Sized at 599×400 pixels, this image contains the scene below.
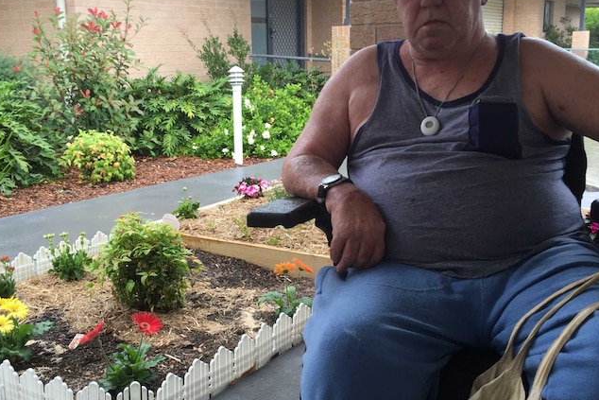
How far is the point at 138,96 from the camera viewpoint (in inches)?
298

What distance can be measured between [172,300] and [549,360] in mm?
1903

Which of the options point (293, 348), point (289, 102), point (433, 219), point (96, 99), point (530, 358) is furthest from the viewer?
point (289, 102)

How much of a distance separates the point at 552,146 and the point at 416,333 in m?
0.71

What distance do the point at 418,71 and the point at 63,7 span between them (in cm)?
769

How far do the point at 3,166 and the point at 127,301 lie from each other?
131 inches

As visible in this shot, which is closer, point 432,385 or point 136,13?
point 432,385

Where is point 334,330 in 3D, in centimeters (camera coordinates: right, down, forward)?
(8, 29, 143)

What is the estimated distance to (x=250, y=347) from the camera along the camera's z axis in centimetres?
245

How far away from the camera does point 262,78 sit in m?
9.77

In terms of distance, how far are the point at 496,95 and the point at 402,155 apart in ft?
1.00

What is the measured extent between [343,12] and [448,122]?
35.2 ft

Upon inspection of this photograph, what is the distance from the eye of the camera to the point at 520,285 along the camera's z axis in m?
1.60

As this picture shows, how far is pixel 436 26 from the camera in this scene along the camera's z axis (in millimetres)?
1834

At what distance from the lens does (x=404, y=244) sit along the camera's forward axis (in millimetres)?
1734

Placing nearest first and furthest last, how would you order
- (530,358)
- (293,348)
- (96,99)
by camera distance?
(530,358), (293,348), (96,99)

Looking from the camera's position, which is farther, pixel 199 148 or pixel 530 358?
pixel 199 148

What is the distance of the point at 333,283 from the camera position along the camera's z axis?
1692mm

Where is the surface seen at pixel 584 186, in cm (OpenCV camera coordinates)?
(85, -4, 192)

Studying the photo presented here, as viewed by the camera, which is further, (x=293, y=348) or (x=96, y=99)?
(x=96, y=99)

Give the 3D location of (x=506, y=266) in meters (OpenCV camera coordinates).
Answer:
(0.53, 0.17, 1.67)

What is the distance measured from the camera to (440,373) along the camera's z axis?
1484mm

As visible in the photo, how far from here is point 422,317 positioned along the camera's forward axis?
1540mm
